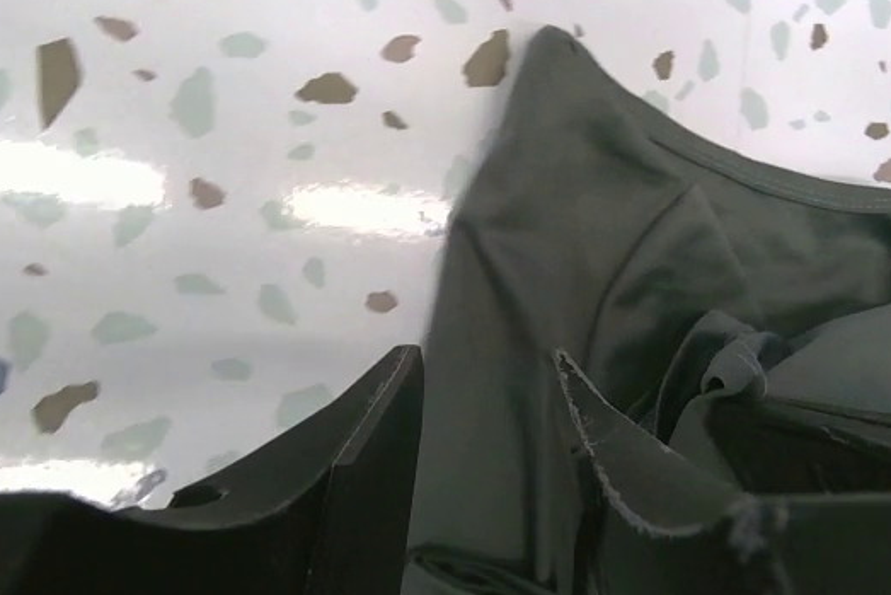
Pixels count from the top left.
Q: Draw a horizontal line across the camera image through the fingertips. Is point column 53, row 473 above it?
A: No.
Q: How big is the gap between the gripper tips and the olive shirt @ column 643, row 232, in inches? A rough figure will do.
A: Around 5 in.
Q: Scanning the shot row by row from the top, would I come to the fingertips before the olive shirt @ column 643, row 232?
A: No.
